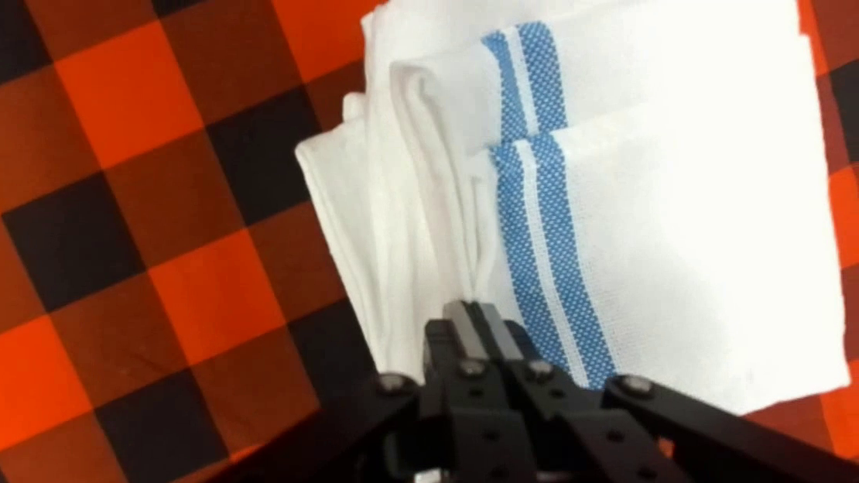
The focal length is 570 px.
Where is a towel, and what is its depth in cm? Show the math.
Pixel: (664, 223)
Edge pixels: (510, 280), (830, 213)
Apparent size = sqrt((830 - 510)^2 + (280 - 213)^2) = 327 px
True size ≈ 11.9 cm
Depth = focal length * true size / apparent size = 570 * 11.9 / 327 = 20.7 cm
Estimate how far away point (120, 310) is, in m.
0.215
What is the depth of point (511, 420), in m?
0.103
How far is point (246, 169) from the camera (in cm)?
21.3
